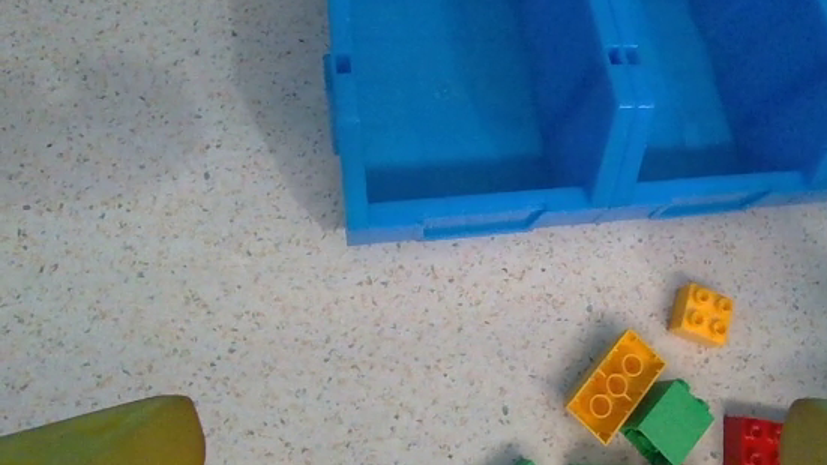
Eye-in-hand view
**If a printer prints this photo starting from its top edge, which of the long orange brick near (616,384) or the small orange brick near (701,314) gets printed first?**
The small orange brick.

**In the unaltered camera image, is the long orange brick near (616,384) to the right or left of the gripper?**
Right.

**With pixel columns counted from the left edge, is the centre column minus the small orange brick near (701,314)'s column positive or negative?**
Negative.

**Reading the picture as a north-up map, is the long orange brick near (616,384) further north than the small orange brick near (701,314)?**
No.

